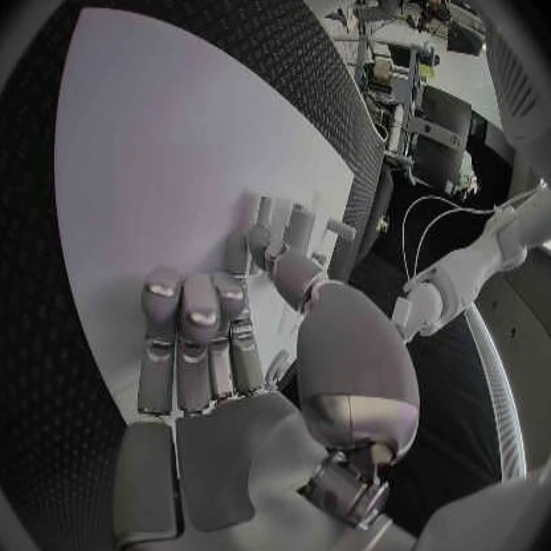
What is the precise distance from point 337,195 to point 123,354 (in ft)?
0.97

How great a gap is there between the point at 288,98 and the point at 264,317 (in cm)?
18.0

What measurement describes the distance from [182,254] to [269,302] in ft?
0.41

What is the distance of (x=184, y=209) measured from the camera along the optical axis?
0.09m

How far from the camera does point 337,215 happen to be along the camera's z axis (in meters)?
0.29

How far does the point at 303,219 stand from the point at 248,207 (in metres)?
0.05

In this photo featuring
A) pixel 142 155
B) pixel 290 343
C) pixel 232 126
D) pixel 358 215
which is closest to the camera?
pixel 142 155

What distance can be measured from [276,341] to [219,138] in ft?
0.77

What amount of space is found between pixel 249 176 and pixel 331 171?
0.493 feet

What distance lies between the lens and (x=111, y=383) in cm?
7.5

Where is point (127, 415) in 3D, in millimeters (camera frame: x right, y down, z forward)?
(-112, 84, 89)

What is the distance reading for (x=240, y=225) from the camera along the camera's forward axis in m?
0.13

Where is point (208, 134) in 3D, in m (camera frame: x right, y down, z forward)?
(-0.036, -0.063, 0.083)

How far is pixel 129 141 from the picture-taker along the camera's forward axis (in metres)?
0.05

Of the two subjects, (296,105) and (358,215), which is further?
(358,215)

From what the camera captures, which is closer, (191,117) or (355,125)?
(191,117)

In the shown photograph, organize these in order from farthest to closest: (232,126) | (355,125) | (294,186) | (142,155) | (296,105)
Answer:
1. (355,125)
2. (294,186)
3. (296,105)
4. (232,126)
5. (142,155)

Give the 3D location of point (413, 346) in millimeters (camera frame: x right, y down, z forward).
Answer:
(1082, 418, 1103)

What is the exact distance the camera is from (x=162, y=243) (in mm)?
84

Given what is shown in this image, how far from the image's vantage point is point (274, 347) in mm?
276

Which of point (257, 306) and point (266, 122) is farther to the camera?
point (257, 306)

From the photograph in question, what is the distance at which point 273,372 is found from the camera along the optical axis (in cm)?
29.4

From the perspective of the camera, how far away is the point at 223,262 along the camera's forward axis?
12.7 centimetres
